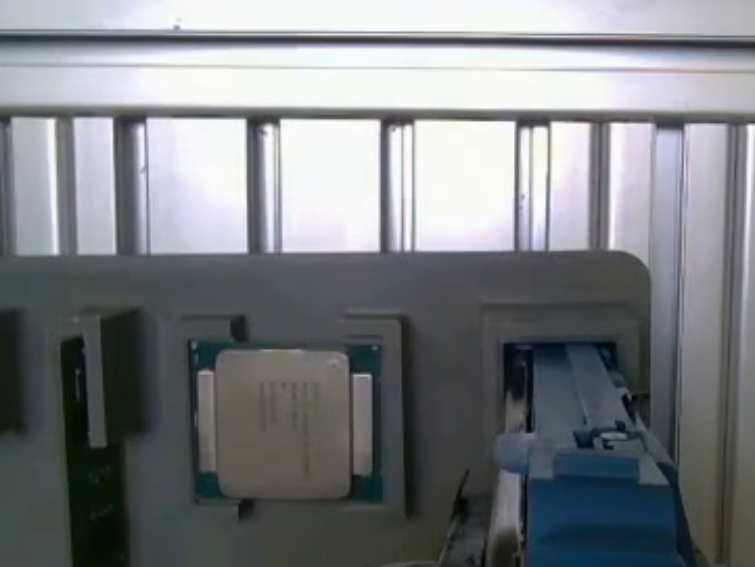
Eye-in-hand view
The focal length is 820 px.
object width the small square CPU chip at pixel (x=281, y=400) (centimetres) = 3.7
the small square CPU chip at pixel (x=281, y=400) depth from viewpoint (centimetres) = 22.5
